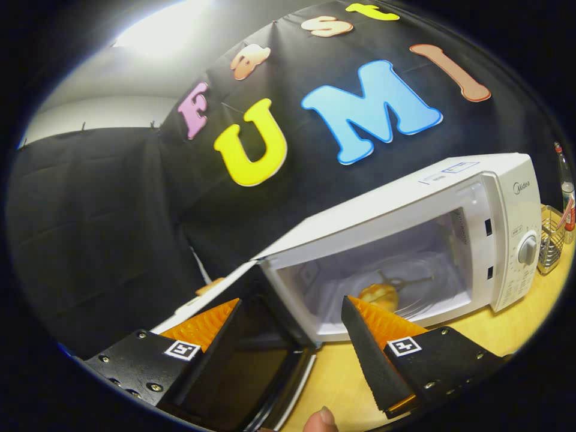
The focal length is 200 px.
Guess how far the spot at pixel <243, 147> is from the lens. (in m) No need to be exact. 0.67 m
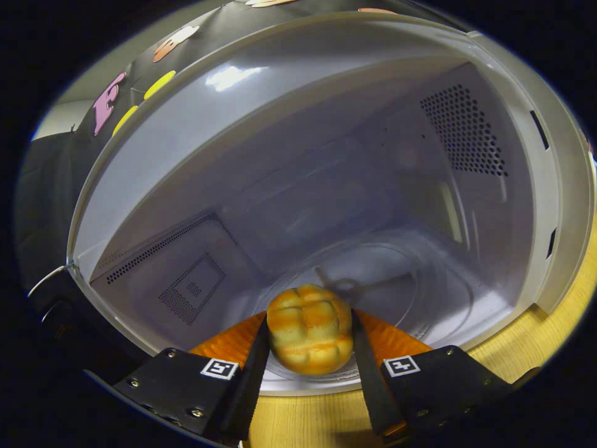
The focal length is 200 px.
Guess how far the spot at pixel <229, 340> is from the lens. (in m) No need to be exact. 0.09 m
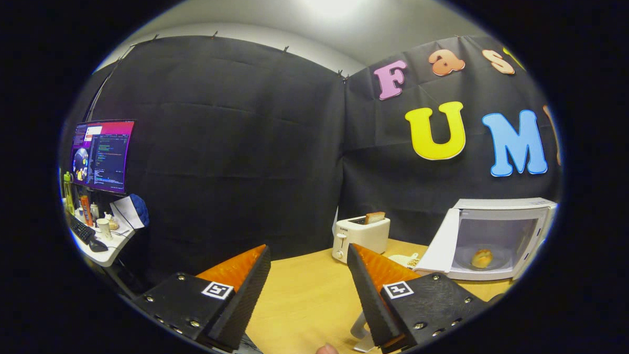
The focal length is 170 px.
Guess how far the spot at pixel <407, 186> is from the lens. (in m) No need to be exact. 0.73 m
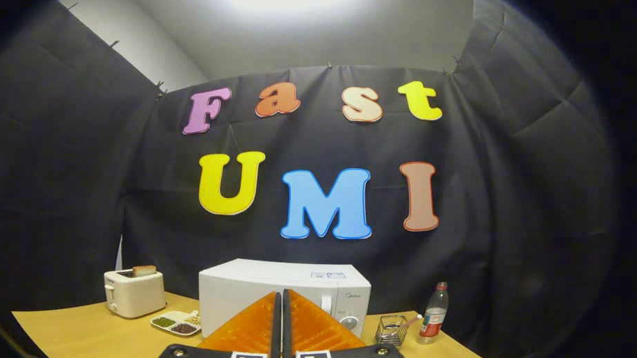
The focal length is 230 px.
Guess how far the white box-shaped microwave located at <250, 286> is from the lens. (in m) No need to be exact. 0.41 m
